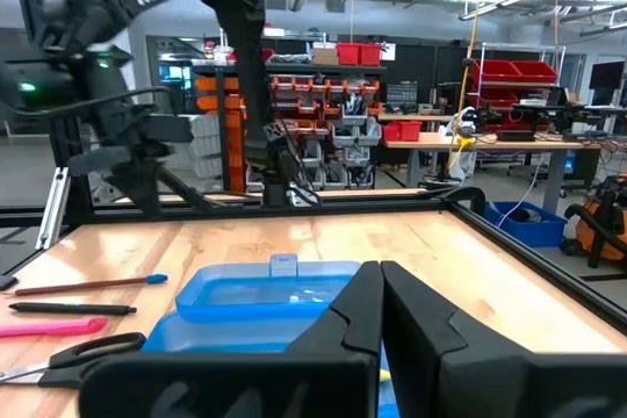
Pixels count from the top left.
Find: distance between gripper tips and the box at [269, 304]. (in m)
0.329 m.

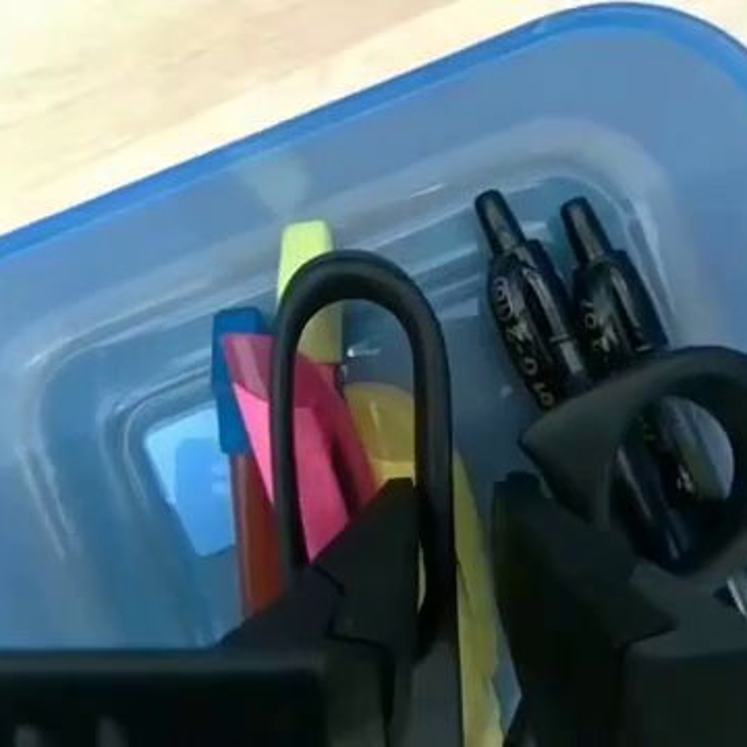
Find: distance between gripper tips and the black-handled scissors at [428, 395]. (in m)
0.022 m.

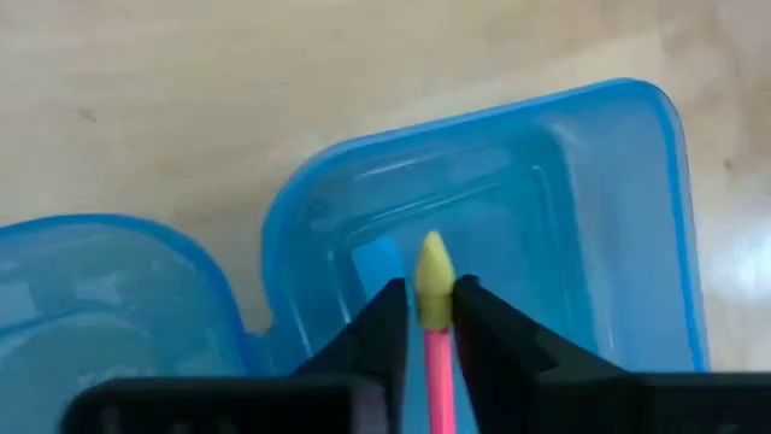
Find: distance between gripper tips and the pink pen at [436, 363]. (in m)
0.020 m.

